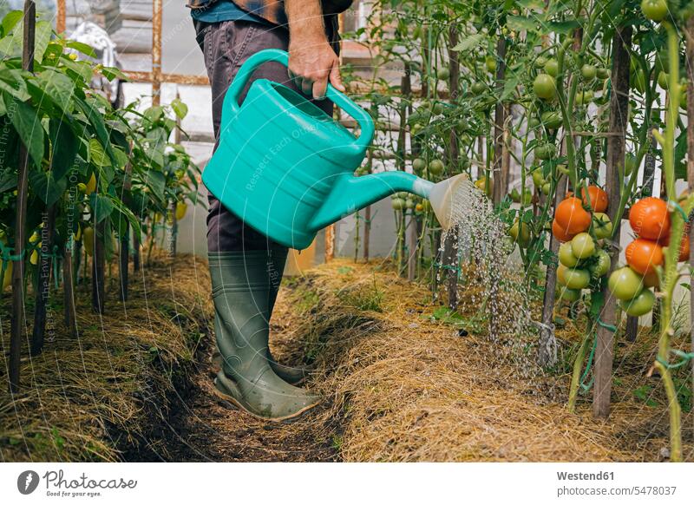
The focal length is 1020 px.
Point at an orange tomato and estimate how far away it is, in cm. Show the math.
Location: (650, 219)
Edge pixels: (641, 199), (659, 239)
Span in the image = √((659 − 641)² + (239 − 199)²) = 44 px
Actual span ≈ 8.0 cm
Depth = focal length × actual span / span in the image = 1020 × 8.0 / 44 = 185.5 cm
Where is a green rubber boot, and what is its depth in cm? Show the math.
Location: (250, 337)
Edge pixels: (231, 252), (269, 419)
Span in the image = √((269 − 231)² + (419 − 252)²) = 171 px
Actual span ≈ 40.4 cm
Depth = focal length × actual span / span in the image = 1020 × 40.4 / 171 = 241.0 cm
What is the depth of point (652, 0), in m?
1.776
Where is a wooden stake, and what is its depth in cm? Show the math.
Location: (613, 195)
Edge pixels: (599, 414), (624, 29)
Span in the image = √((624 − 599)² + (414 − 29)²) = 386 px
Actual span ≈ 76.8 cm
Depth = focal length × actual span / span in the image = 1020 × 76.8 / 386 = 202.9 cm
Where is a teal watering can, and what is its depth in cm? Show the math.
Location: (298, 161)
Edge pixels: (220, 130), (449, 219)
Span in the image = √((449 − 220)² + (219 − 130)²) = 246 px
Actual span ≈ 52.0 cm
Depth = focal length × actual span / span in the image = 1020 × 52.0 / 246 = 215.6 cm
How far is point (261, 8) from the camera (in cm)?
229.2
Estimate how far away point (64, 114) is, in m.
1.905
